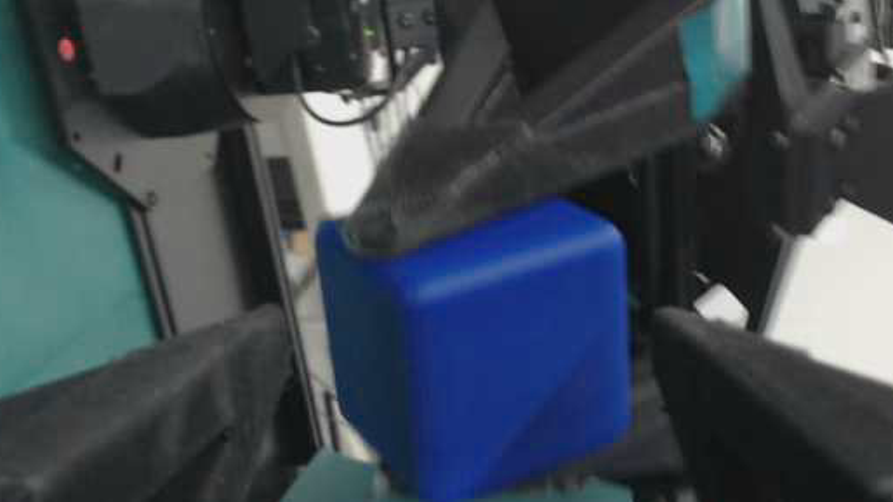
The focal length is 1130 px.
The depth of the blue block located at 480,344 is 16.7 cm.
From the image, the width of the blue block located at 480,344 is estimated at 4.8 cm.
